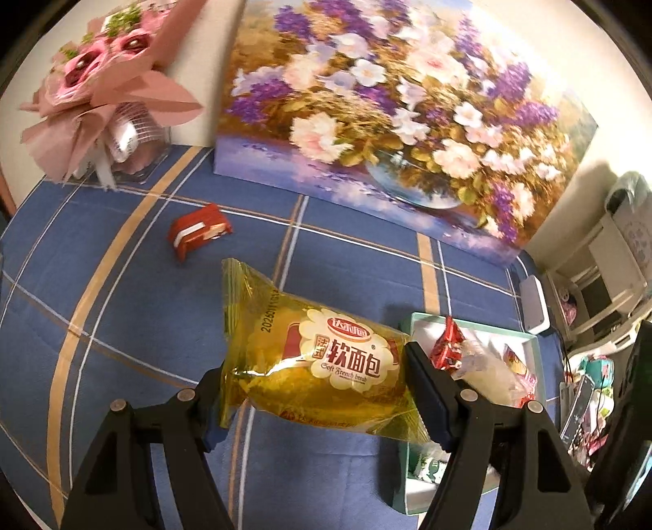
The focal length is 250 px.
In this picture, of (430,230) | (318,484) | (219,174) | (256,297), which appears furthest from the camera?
(430,230)

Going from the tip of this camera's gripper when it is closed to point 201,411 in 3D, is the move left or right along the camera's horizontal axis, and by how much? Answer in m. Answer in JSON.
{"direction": "left", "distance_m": 0.040}

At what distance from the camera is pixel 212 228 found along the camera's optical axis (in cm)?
27.3

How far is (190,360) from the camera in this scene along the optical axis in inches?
8.43

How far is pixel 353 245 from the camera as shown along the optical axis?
1.143ft

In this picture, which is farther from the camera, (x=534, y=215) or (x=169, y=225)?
(x=534, y=215)

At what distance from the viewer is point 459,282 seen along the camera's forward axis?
1.216ft

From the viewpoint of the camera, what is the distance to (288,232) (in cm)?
33.0

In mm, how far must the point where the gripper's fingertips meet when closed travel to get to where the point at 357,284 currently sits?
191

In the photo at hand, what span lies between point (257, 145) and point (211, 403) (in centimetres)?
35.2

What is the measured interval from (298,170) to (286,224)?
0.088 meters

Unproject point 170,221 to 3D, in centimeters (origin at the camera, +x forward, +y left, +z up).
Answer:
(28.9, 21.2, 7.9)

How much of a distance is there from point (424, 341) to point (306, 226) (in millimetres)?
222

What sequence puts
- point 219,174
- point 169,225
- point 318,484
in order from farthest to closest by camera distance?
point 219,174 > point 169,225 > point 318,484

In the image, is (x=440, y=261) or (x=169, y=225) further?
(x=440, y=261)

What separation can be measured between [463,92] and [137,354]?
19.92 inches

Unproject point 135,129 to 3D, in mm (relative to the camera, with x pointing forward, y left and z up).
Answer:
(201, 237, 188)

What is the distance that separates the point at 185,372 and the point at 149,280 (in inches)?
4.71

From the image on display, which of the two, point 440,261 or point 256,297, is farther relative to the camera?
point 440,261

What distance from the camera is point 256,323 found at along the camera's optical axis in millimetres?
89

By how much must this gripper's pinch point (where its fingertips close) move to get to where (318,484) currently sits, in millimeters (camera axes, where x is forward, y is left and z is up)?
(50, 6, -163)

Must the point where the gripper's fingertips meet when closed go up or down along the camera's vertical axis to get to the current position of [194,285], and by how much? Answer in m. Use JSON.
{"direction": "up", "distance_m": 0.028}

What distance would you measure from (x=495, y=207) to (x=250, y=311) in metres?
0.432

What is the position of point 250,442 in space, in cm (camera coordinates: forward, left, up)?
(19.0, 6.9, -15.2)

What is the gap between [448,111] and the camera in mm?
254

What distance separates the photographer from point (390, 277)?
1.100 feet

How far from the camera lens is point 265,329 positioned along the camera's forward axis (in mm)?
88
